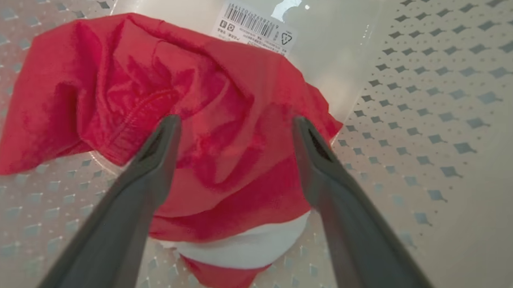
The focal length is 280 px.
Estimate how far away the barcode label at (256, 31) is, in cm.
21.6
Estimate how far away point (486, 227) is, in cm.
11.0
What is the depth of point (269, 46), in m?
0.218
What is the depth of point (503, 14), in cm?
13.8
